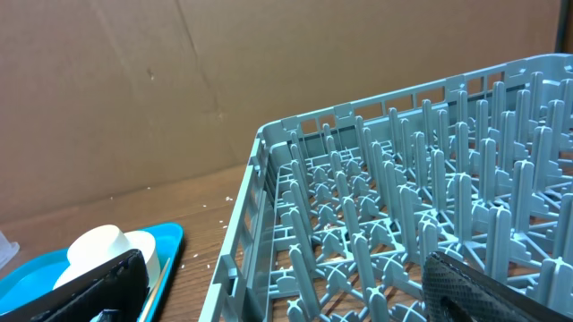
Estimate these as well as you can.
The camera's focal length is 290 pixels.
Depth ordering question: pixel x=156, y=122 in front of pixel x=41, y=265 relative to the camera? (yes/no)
no
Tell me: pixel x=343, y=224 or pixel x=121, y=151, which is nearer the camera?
pixel x=343, y=224
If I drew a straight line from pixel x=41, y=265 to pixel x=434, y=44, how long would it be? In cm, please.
approx. 79.4 centimetres
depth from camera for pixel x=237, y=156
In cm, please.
approx. 64.3 centimetres
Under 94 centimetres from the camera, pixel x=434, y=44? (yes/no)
yes
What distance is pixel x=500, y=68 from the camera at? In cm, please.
approx. 44.2 centimetres
